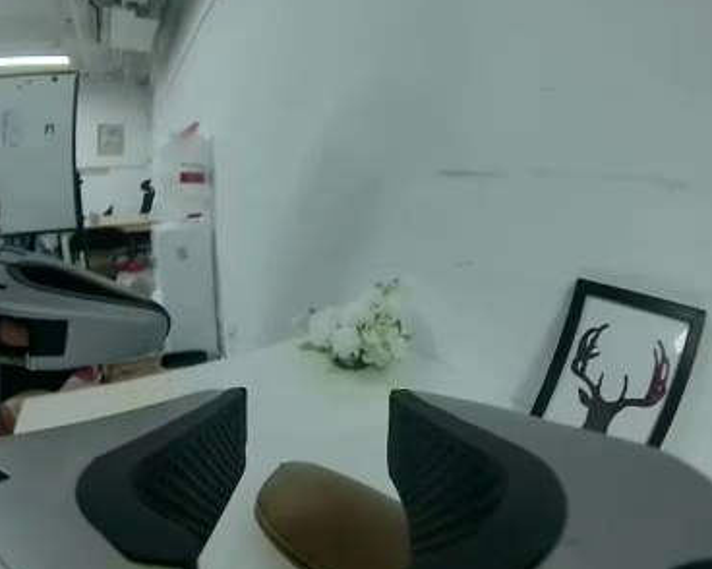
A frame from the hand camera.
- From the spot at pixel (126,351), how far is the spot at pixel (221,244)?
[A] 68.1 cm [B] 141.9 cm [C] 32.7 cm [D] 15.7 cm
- [B] 141.9 cm
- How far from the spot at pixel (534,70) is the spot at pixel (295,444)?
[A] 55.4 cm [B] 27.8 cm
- [A] 55.4 cm
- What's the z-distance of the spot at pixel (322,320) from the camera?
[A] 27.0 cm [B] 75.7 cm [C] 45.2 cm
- [C] 45.2 cm
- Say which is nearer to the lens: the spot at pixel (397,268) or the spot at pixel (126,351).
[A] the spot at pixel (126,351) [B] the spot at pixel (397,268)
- [A] the spot at pixel (126,351)
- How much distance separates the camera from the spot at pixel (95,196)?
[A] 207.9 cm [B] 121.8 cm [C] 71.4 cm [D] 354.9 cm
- [D] 354.9 cm
